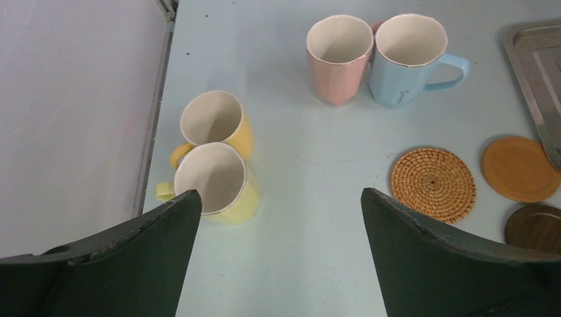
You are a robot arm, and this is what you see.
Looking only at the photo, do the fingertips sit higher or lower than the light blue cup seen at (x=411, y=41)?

lower

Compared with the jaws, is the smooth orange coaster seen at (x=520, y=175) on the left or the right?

right

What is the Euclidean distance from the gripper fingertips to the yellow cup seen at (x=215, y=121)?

26.8 cm

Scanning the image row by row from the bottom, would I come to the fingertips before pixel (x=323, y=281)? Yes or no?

no

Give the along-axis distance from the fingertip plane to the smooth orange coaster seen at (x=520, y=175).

13.8 cm

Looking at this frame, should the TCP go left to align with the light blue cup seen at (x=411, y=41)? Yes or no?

no

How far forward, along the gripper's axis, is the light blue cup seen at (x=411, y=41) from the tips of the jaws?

26.9 cm

